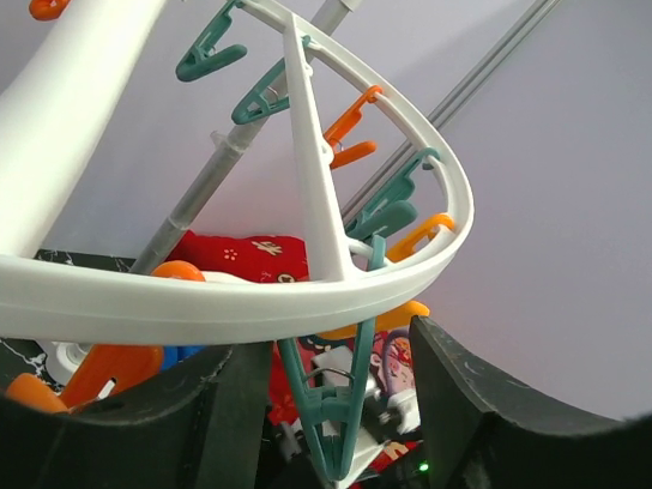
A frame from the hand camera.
Input: Estimate how far from the lens the surface at <198, 254> is. [cm] Answer in a sentence.
Output: The surface at <198, 254> sits about 80.8 cm away.
Input: Estimate the camera's range to the surface at <583, 213>. [cm] Tell me briefly.
Output: 86.3 cm from the camera.
Input: the surface at <152, 206> or the surface at <30, 79> nearer to camera
Answer in a sentence.
Output: The surface at <30, 79> sits closer.
Input: Which is closer to the camera if you compare the surface at <497, 409> and the surface at <207, 265>? Answer in a sentence.
Output: That would be the surface at <497, 409>.
Input: Find the real distance, not the image one, between the surface at <152, 206> and the surface at <497, 409>. [cm] Tell me briefly.
Output: Roughly 75.9 cm.
Input: Estimate the true distance between the surface at <207, 265> and the surface at <198, 254>. [cm] Answer in a sentence.
Output: The distance is about 2.7 cm.
Input: Work out how far the surface at <30, 79> is from the surface at <583, 213>. [cm] Tell me briefly.
Output: Just about 92.7 cm.
